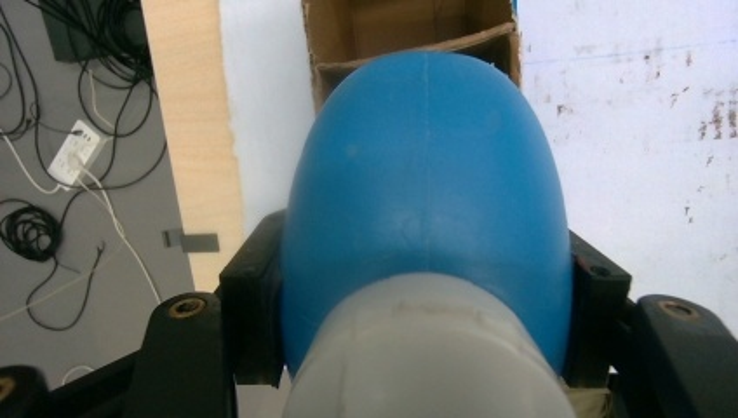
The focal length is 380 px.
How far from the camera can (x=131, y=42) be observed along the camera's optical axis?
102.0 cm

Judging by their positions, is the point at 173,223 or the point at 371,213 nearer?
the point at 371,213

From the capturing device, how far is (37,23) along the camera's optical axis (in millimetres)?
1086

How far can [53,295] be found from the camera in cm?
129.8

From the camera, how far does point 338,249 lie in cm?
7.4

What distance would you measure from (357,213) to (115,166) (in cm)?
133.8

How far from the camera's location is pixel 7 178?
1216 mm

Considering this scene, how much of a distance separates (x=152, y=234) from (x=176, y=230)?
2.867 feet

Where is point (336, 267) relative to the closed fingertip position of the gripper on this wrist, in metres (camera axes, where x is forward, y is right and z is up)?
(-0.040, -0.016, -0.004)

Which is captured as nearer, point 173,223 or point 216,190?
point 216,190

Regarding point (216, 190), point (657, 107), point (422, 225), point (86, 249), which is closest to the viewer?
point (422, 225)

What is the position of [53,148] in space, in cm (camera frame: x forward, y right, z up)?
(116.7, -98.5, 18.8)

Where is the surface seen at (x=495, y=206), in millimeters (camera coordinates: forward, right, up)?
(73, 24, 1)

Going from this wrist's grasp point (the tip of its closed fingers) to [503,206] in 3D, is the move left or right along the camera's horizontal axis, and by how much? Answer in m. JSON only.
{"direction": "right", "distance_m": 0.017}

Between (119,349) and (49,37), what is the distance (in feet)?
3.302

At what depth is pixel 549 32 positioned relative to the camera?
0.315 metres

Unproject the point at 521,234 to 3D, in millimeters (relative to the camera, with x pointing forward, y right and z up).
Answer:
(73, 29, -5)

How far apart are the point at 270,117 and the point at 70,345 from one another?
58.58 inches

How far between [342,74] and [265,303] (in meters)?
0.146

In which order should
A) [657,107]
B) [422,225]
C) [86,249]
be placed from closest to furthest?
[422,225], [657,107], [86,249]

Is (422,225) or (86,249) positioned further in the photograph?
(86,249)

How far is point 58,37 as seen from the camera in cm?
105.7

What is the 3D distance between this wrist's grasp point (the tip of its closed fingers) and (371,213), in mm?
42

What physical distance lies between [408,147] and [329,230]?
0.075ft

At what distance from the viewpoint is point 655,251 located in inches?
13.39

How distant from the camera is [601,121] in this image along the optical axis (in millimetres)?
323

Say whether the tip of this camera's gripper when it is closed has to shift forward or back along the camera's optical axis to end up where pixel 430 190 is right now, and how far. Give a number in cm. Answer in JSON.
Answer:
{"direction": "back", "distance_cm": 4.1}
